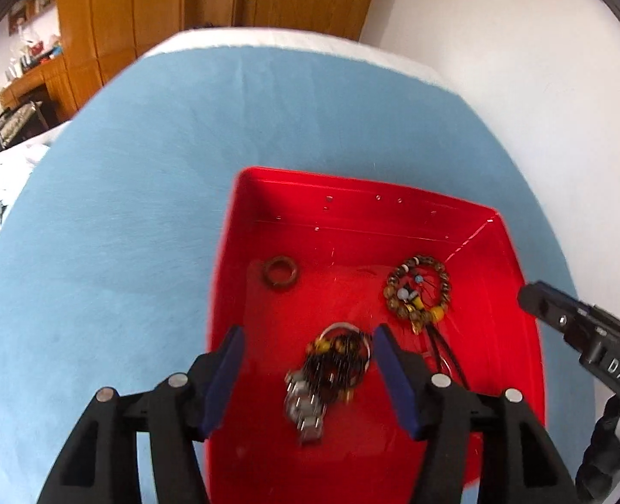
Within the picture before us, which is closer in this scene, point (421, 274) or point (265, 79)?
point (421, 274)

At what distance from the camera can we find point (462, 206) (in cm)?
21.3

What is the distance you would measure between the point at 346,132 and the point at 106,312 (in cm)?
34.9

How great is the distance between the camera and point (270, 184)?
0.19 meters

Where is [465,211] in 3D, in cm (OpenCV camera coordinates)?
(14.6, -4.0, 21.8)

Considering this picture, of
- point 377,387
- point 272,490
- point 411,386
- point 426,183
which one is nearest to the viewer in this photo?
point 411,386

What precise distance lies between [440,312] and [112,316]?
0.28 m

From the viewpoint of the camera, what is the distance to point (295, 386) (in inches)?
6.26

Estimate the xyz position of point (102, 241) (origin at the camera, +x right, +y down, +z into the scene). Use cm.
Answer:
(-19.6, -1.3, 19.5)

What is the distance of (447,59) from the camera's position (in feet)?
2.42

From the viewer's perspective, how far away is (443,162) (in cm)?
35.7

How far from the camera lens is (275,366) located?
0.17 meters

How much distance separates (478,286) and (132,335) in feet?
1.06

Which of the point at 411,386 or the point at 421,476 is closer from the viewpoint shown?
the point at 421,476

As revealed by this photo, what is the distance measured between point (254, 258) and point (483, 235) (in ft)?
0.74

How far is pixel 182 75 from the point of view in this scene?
38.3cm

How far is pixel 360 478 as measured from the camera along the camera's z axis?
0.14 m

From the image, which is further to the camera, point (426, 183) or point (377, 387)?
point (426, 183)

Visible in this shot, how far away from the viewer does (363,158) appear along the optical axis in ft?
1.02

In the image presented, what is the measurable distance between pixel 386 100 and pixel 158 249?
18.39 inches

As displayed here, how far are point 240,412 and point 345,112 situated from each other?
15.89 inches

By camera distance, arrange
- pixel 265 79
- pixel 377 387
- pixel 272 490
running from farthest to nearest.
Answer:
1. pixel 265 79
2. pixel 377 387
3. pixel 272 490

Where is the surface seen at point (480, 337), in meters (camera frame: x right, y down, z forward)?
(0.169, 0.082, 0.213)
